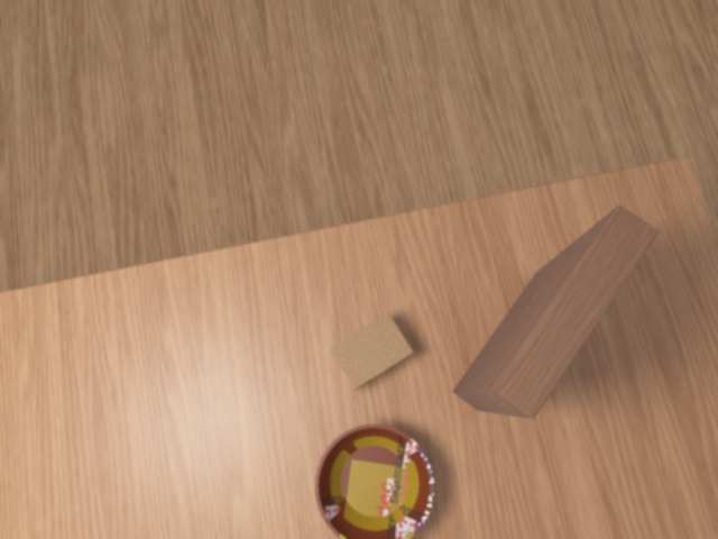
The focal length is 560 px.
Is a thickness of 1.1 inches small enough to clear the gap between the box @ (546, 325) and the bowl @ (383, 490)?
yes
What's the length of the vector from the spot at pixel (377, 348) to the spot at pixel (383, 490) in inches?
5.2
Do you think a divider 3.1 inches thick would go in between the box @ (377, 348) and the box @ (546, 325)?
no
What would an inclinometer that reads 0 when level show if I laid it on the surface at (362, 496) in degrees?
0
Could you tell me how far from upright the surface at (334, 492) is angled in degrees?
36
